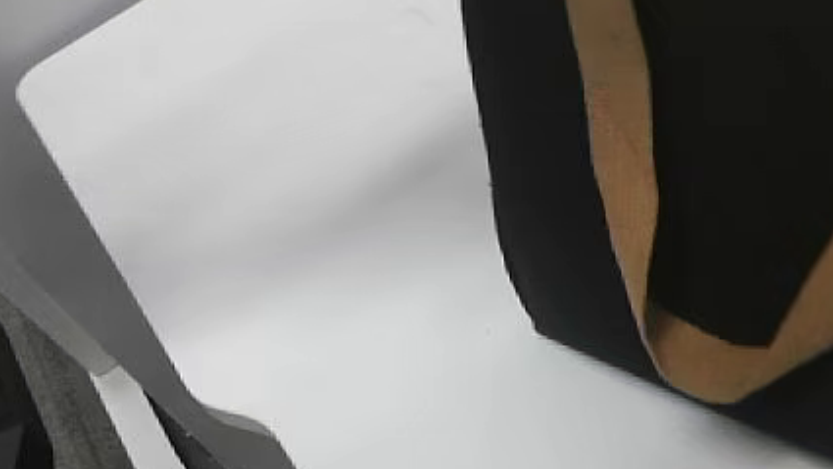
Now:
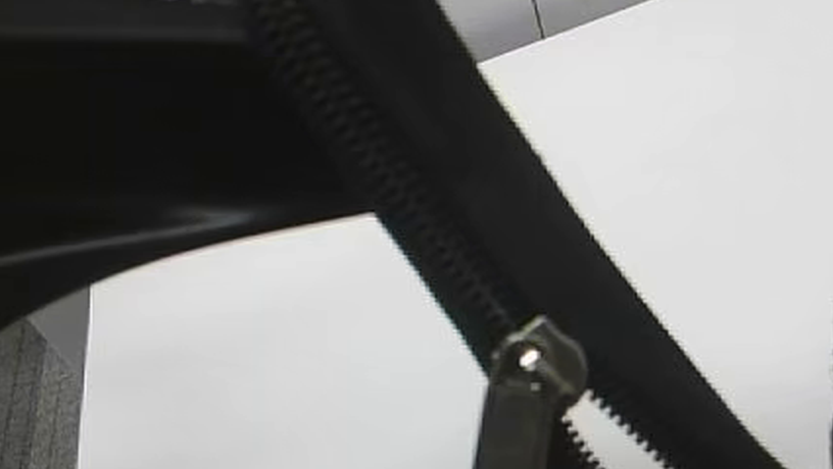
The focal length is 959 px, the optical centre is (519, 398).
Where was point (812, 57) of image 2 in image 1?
out of view
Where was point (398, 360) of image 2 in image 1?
[345, 96]
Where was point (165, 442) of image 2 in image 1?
[186, 198]
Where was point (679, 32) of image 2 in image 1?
out of view
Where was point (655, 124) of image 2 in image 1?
out of view
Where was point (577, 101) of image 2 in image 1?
out of view
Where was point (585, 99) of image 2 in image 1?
out of view
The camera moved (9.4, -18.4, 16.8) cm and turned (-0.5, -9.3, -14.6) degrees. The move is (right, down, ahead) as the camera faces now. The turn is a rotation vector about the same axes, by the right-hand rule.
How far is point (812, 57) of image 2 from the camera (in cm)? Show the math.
In image 1: out of view, so can't triangulate
Depth by eye ≈ 47.6 cm
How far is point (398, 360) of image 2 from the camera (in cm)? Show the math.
In image 1: (345, 96)
Lens distortion: small
Corrected for the turn = (345, 96) rotated by (0.5, 9.3, 14.6) degrees = (582, 75)
Shift in y = 75 − 360 = -285 px
Pixels from centre = 75 − 398 = -323 px
Depth = (focal length × move down − pixels from centre × move ahead) / shift = (959 × (-18.4) − (-323) × 16.8) / (-285) = (-17645.6 − (-5426.4)) / (-285) = -12219.2 / (-285) = 42.9 cm
